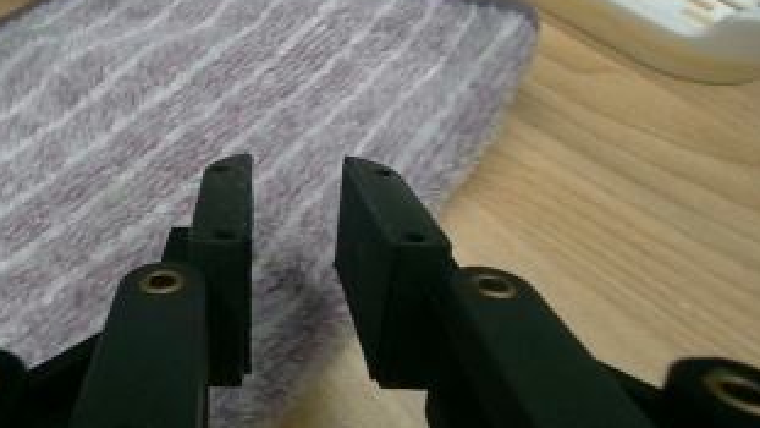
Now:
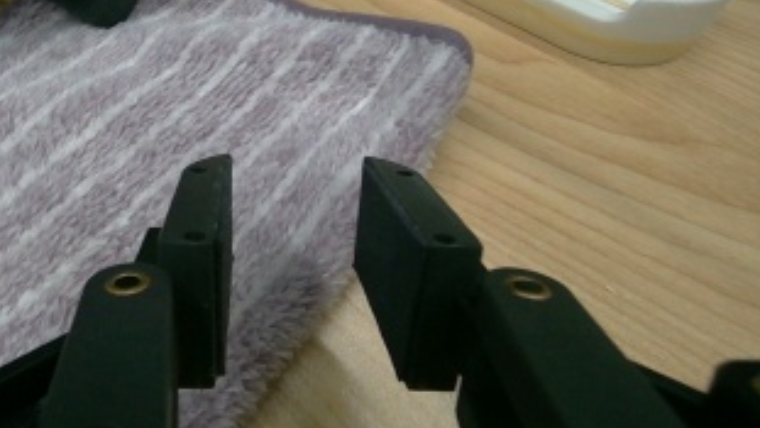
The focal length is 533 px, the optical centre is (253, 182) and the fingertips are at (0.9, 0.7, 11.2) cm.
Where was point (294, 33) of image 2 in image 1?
[369, 5]
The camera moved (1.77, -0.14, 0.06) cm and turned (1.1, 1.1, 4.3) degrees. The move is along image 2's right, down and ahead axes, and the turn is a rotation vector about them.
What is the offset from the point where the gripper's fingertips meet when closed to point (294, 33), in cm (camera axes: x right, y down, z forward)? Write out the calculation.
Same point in image 1: (369, 5)
Lens distortion: small
With the camera's turn undone = (369, 5) rotated by (-1.1, -1.1, -4.3) degrees = (345, 9)
Disparity in x = 345 - 294 = 51 px
Pixels from centre = 345 - 253 = 92 px
Depth = (focal length * move right - pixels from centre * move ahead) / disparity = (533 * 1.77 - 92 * 0.06) / 51 = (943.41 - 5.52) / 51 = 937.89 / 51 = 18.4 cm
Right of the camera = (x - centre x) * depth / focal length = (294 - 253) * 18.4 / 533 = 1.4 cm
Down from the camera = (y - centre y) * depth / focal length = (33 - 182) * 18.4 / 533 = -5.1 cm
Offset = (right, down, depth) - fingertips = (1.4, -5.1, 18.4) - (0.9, 0.7, 11.2) = (0.5, -5.8, 7.2) cm
Between the fingers? no
